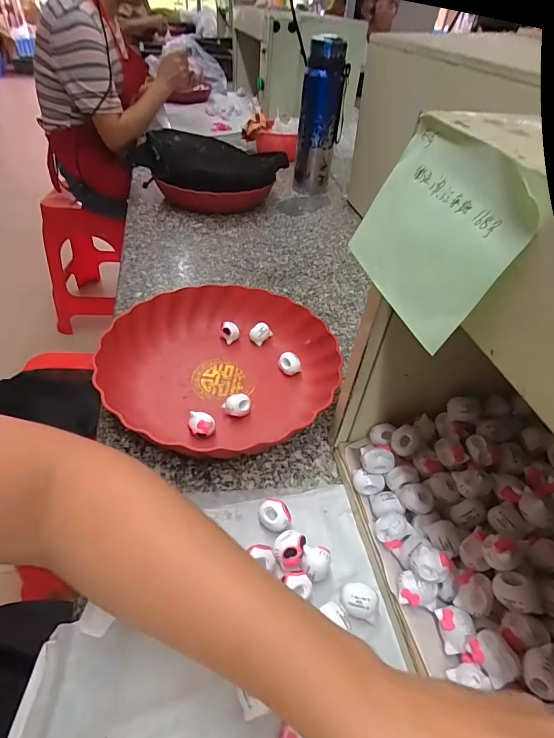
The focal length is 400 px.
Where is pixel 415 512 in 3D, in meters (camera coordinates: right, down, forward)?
(0.105, 0.108, 0.299)

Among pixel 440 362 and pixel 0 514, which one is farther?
pixel 440 362

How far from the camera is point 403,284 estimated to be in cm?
19.2

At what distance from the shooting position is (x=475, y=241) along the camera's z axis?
6.36 inches

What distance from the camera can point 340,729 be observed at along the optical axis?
0.486ft

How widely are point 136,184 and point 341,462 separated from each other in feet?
2.621

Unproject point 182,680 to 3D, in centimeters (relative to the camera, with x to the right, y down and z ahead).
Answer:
(-5.8, 19.0, 24.2)

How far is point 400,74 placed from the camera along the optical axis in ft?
2.212

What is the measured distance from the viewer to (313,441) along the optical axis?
39.4 cm

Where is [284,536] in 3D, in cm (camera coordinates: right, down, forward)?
(0.5, 12.7, 30.0)

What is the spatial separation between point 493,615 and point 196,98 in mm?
1759

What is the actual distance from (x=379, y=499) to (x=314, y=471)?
7.0 centimetres

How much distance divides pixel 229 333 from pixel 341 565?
0.933ft

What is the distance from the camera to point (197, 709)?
23.2cm

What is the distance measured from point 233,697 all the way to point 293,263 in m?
0.571

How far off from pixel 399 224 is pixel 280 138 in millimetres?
1049

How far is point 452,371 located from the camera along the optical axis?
30.9cm

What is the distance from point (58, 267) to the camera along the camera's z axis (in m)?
1.593

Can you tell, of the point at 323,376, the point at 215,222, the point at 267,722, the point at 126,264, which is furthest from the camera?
the point at 215,222

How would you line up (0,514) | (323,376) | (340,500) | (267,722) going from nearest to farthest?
(0,514)
(267,722)
(340,500)
(323,376)

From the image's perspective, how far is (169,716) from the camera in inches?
8.99

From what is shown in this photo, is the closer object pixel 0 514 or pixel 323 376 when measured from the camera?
pixel 0 514
